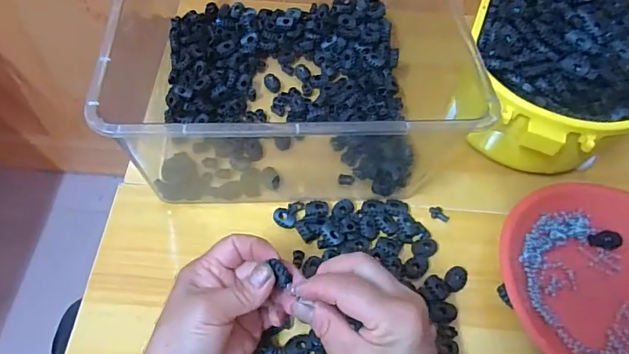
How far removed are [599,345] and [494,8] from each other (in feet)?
1.033

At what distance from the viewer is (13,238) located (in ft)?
3.159

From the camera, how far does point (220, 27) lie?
1.719 feet

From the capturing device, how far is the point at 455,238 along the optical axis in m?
0.447

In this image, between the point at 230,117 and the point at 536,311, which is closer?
the point at 536,311

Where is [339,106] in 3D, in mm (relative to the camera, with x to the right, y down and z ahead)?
(25, -77, 501)

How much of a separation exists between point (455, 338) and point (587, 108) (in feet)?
0.730

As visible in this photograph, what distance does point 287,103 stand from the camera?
501 mm

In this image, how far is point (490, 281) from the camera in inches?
16.70

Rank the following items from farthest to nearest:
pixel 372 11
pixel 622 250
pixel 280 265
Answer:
pixel 372 11 → pixel 622 250 → pixel 280 265

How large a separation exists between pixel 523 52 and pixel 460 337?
254 millimetres

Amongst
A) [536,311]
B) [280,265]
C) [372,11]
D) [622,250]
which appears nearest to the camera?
[280,265]

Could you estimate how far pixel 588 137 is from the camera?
1.327 ft

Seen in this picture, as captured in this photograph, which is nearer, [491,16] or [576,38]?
[576,38]

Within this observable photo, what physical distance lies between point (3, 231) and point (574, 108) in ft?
3.530

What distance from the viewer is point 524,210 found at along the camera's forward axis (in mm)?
442

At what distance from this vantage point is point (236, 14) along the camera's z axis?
1.749 feet

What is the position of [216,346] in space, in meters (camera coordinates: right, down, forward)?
(-0.064, 0.108, 0.296)

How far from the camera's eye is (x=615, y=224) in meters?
0.456

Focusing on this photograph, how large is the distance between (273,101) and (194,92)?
0.088m

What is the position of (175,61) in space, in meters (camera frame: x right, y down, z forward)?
(-0.159, -0.131, 0.503)

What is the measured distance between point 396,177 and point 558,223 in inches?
5.99

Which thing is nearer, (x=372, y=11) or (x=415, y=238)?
(x=415, y=238)
